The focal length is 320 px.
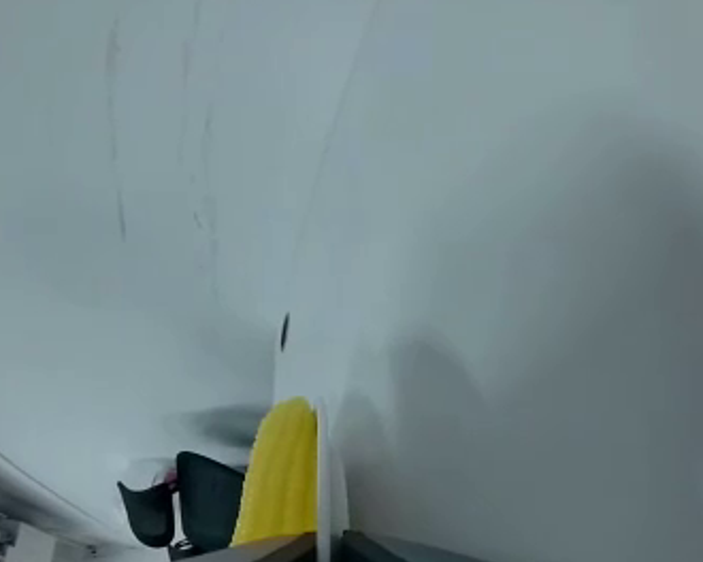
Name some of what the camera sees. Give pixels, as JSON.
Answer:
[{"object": "corn", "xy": [282, 465]}]

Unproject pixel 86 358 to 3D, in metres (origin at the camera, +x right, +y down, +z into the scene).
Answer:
(-0.715, 0.168, 0.698)

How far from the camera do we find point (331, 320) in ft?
0.922

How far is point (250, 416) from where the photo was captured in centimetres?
95.0

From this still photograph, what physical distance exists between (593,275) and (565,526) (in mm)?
58

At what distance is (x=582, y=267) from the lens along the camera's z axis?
71 mm

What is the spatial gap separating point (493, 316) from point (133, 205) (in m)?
0.591

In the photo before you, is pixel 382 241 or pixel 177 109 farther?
pixel 177 109

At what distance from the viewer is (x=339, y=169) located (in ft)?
1.204

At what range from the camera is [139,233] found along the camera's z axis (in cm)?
52.7

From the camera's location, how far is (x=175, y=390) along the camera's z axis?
82.3cm

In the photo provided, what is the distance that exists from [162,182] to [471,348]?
541 mm

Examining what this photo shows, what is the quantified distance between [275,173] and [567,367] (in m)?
0.504

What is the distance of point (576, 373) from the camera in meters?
0.064

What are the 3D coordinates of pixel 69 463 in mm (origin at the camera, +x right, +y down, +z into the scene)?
(-1431, 814, 1098)

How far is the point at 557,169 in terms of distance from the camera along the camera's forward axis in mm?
85

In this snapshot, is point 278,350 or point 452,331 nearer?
point 452,331

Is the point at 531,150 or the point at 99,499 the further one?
the point at 99,499
